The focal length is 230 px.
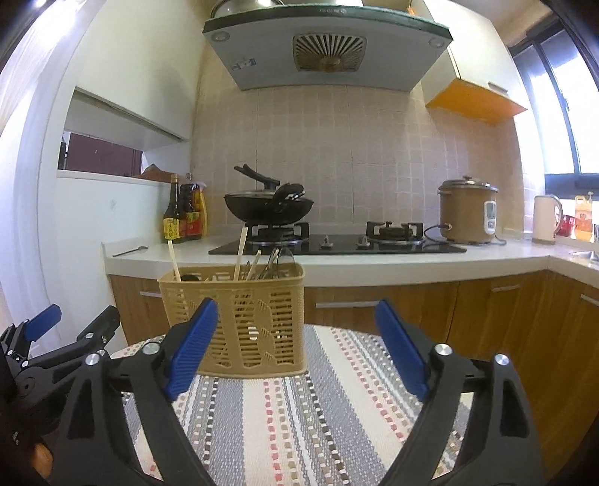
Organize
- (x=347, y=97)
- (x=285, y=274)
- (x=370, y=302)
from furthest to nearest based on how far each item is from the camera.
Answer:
(x=347, y=97)
(x=370, y=302)
(x=285, y=274)

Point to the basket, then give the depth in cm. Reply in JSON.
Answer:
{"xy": [258, 318], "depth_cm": 26.0}

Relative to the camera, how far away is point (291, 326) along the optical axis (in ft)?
0.882

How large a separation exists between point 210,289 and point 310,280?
26.8 centimetres

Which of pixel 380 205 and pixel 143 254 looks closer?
pixel 143 254

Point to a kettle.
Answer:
[545,221]

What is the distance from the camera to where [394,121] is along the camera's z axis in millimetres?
970

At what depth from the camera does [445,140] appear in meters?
0.959

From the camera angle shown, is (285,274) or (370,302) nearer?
(285,274)

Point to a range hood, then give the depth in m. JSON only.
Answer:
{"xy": [326, 49], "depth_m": 0.681}

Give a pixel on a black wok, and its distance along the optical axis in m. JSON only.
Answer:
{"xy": [268, 208], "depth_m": 0.667}

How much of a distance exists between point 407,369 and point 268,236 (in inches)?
27.89

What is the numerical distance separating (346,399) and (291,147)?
1.027m

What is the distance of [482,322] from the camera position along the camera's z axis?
0.491 metres

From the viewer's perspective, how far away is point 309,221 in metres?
1.065

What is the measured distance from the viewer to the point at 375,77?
34.25 inches

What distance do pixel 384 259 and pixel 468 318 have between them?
33.1cm

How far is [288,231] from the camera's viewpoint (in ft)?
2.564

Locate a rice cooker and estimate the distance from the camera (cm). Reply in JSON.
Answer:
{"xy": [468, 213], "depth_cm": 69.5}

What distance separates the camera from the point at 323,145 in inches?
39.95

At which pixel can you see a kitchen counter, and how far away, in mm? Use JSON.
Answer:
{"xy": [337, 265], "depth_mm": 475}

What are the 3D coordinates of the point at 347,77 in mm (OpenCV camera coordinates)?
(243, -818, 904)

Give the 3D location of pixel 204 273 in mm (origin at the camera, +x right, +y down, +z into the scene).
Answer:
(-137, 45, 317)
